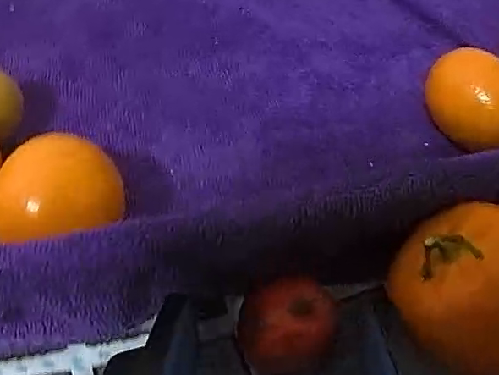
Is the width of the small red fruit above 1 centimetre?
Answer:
Yes
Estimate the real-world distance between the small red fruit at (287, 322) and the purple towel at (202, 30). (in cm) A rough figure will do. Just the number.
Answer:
12
